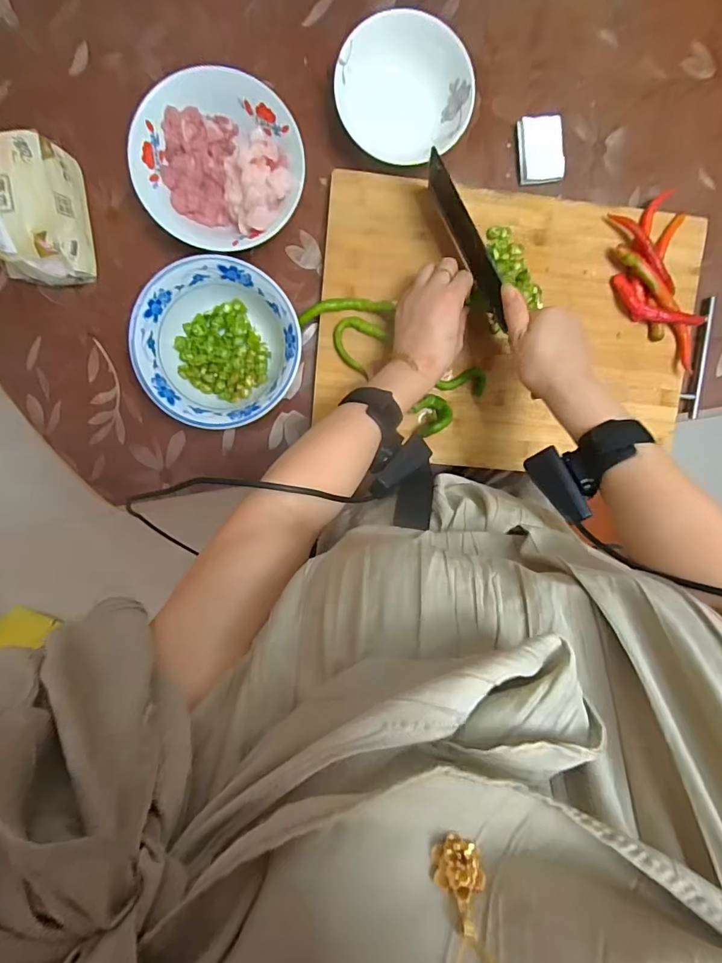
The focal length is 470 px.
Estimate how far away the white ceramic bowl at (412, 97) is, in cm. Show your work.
Edges: (403, 8), (403, 167)
Real span ≈ 17.3 cm
Span in the image = 167 − 8 = 159 px
Distance = focal length × real span ÷ span in the image = 470 × 17.3 ÷ 159 = 51.1 cm
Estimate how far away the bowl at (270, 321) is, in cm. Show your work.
Edges: (212, 253), (212, 430)
Real span ≈ 20.2 cm
Span in the image = 430 − 253 = 177 px
Distance = focal length × real span ÷ span in the image = 470 × 20.2 ÷ 177 = 53.6 cm
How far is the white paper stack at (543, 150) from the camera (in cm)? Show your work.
Edges: (542, 115), (541, 185)
Real span ≈ 8.1 cm
Span in the image = √((542 − 541)² + (185 − 115)²) = 70 px
Distance = focal length × real span ÷ span in the image = 470 × 8.1 ÷ 70 = 54.4 cm
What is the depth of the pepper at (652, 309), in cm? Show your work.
Edges: (612, 276), (698, 325)
Real span ≈ 11.8 cm
Span in the image = √((698 − 612)² + (325 − 276)²) = 99 px
Distance = focal length × real span ÷ span in the image = 470 × 11.8 ÷ 99 = 56.0 cm
